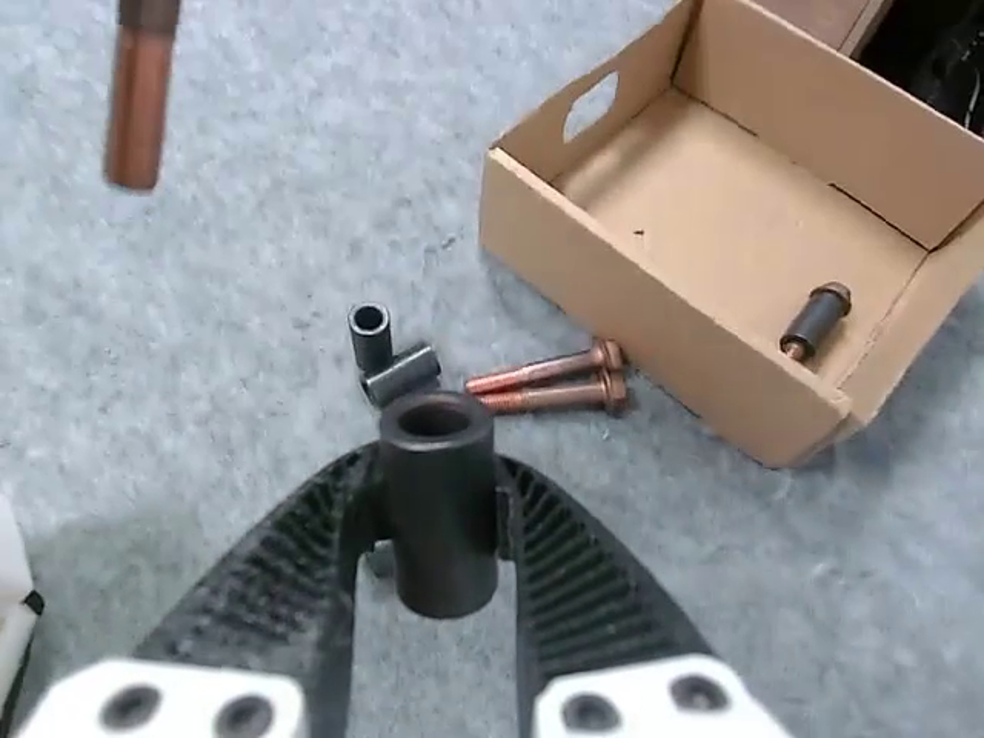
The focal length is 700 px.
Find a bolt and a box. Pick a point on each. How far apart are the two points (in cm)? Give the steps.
Bolt: at (603, 354), depth ≈ 31.4 cm
Box: at (754, 169), depth ≈ 38.5 cm
Offset in the image plane ≈ 13.9 cm
Depth offset = 38.5 - 31.4 = 7.1 cm
Distance = sqrt(offset in the image plane^2 + depth offset^2) = sqrt(13.9^2 + 7.1^2) = 15.6 cm
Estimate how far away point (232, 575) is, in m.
0.095
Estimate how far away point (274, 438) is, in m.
0.296
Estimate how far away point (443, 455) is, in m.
0.118
